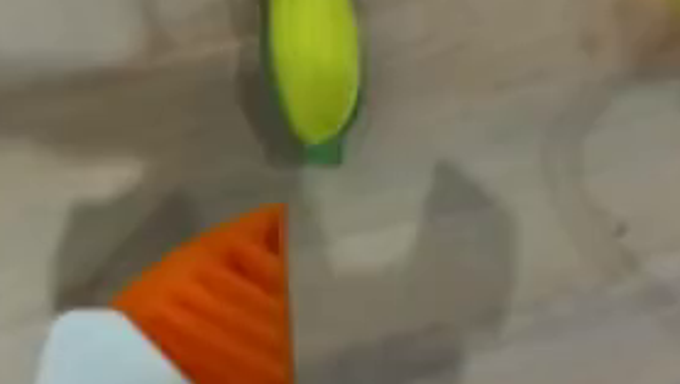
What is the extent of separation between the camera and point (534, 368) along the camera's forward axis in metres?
0.387

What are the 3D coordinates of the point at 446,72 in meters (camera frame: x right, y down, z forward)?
(0.045, -0.051, 0.385)

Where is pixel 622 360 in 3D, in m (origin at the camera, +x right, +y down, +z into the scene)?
(0.125, 0.075, 0.398)

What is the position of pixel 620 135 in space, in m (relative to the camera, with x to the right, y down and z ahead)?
(0.124, -0.024, 0.405)

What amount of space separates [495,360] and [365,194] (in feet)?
0.300

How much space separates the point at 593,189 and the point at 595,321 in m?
0.058

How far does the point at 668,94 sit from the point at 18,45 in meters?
0.281

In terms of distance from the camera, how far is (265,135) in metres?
0.363

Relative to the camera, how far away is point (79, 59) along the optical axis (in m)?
0.345

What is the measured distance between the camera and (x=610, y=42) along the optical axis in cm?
40.7

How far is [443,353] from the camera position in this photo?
0.377 meters

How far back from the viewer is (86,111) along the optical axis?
34.4cm

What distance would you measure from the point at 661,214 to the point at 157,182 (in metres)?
0.224

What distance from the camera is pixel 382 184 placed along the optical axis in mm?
374

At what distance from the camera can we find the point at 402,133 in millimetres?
378

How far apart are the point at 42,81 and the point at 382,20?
0.141 metres

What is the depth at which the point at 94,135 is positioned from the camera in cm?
34.4
